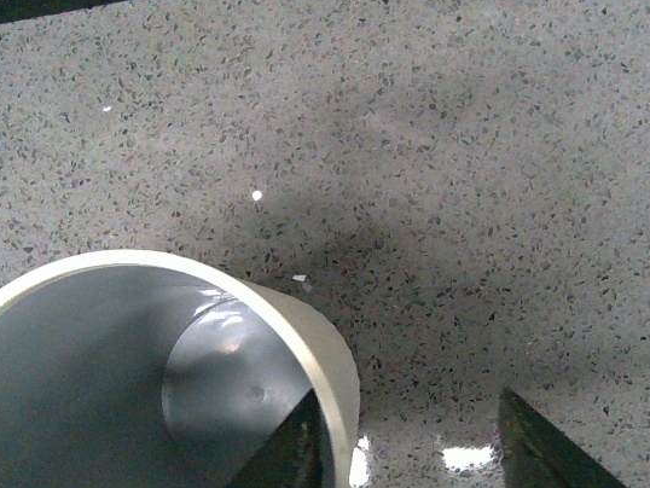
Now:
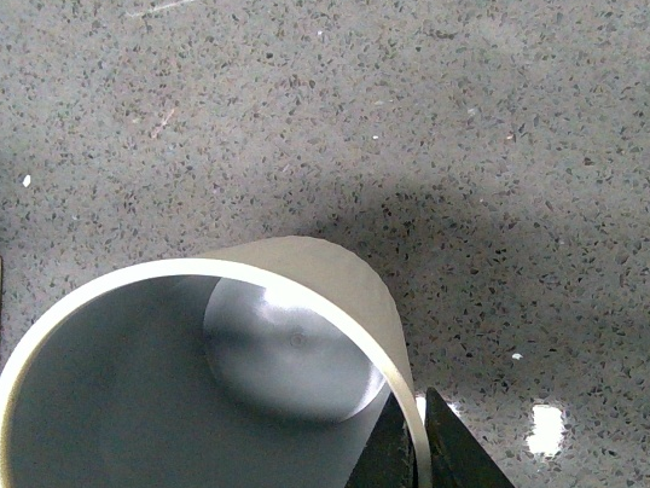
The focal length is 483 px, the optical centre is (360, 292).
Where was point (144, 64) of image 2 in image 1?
out of view
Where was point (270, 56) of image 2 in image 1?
out of view
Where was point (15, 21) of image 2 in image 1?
out of view
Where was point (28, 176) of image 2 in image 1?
out of view
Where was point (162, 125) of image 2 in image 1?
out of view
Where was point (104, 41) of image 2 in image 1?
out of view
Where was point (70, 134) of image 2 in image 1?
out of view
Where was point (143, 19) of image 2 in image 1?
out of view
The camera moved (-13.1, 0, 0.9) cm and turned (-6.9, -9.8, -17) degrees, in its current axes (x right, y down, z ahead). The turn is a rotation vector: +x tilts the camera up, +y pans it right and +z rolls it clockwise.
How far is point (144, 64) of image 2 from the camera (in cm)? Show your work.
Match in image 1: out of view, so can't triangulate
Estimated depth ≈ 22.2 cm
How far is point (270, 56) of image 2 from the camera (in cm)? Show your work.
Match in image 1: out of view, so can't triangulate
Estimated depth ≈ 20.8 cm
